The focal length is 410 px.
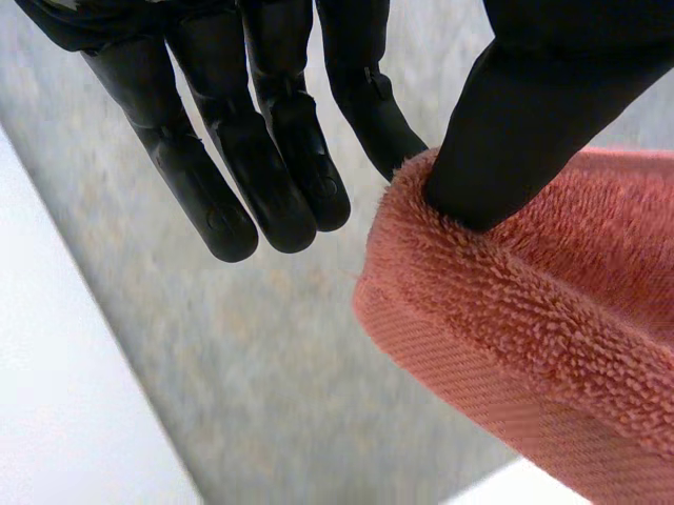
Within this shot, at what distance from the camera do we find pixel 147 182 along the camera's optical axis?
64.5 centimetres

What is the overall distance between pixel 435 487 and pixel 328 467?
0.173 metres

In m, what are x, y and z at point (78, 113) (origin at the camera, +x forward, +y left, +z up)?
(0.645, 0.409, 0.226)

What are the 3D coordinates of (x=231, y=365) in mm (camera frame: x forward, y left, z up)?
(638, 165, -170)

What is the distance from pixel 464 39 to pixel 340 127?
25.9cm

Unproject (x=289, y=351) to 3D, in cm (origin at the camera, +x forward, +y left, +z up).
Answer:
(64.2, 7.6, -14.9)

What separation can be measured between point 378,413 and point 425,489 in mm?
143

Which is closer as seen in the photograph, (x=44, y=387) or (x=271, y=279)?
(x=44, y=387)

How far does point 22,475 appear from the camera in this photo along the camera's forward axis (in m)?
0.384

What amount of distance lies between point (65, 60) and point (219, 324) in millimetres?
483

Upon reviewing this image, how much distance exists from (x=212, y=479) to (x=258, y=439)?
94 millimetres

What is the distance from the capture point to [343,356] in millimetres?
646

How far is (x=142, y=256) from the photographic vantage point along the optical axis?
640 millimetres

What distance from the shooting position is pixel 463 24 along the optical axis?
684 mm

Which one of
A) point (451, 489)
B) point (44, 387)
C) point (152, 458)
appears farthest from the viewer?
point (451, 489)

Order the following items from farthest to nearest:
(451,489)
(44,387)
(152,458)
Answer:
(451,489)
(152,458)
(44,387)

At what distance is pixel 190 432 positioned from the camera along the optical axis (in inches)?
24.92

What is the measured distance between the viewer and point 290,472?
0.637 metres

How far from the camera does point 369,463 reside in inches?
25.30

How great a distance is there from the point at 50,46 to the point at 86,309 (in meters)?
0.421

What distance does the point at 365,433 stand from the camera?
64.4 centimetres

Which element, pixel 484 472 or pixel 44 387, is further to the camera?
pixel 484 472
